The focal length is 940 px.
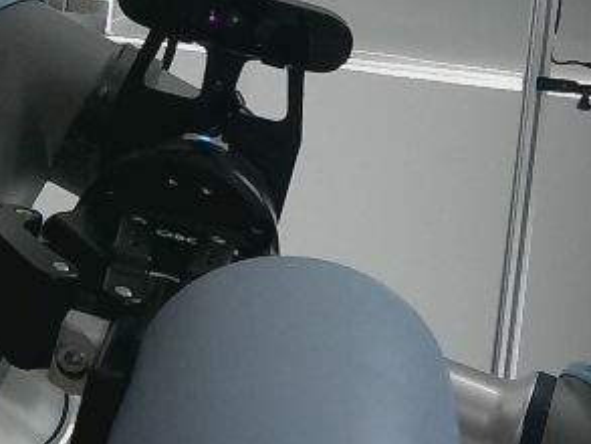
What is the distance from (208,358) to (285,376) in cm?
1.7

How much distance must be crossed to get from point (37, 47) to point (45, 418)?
21.8cm

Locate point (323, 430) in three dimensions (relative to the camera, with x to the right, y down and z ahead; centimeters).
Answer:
(0.5, 3.6, 16.9)

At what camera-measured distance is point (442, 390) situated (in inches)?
7.95

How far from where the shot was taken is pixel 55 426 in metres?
0.549

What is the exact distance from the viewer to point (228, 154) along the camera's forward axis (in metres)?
0.342

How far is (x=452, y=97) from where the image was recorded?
245.7cm

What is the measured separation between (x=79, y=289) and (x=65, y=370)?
0.089 ft

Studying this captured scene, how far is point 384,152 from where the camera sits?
245.0 centimetres

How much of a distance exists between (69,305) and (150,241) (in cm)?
4.7

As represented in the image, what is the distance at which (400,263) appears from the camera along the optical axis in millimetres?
2505

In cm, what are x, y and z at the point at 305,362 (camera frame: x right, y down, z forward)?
(0.2, 2.7, 18.3)

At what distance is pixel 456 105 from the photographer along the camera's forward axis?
2.461 m

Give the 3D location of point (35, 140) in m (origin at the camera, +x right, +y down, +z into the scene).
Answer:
(-0.122, -0.038, 0.434)

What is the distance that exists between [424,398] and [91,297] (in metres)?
0.094

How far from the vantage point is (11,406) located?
0.504m

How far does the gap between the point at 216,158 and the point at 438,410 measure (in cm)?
15.1

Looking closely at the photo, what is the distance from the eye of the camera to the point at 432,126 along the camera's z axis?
245.9 cm
